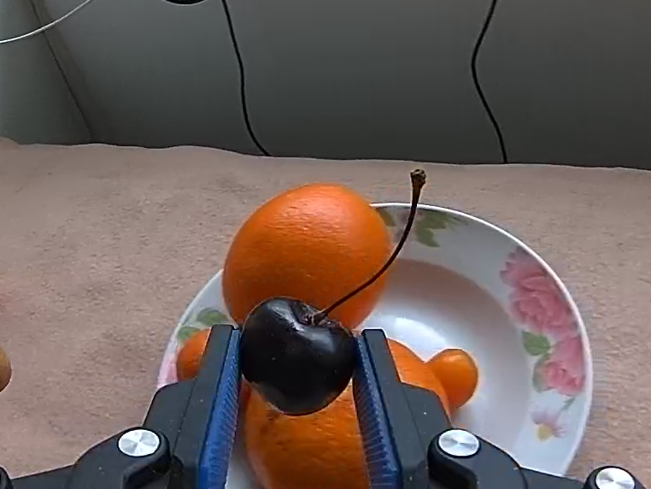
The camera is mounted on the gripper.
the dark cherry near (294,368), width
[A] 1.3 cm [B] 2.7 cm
B

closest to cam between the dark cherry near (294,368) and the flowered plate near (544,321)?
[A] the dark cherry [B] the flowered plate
A

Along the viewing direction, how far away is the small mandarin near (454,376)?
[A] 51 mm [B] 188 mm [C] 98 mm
B

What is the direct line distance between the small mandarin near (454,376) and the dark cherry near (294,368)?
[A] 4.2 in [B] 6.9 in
A

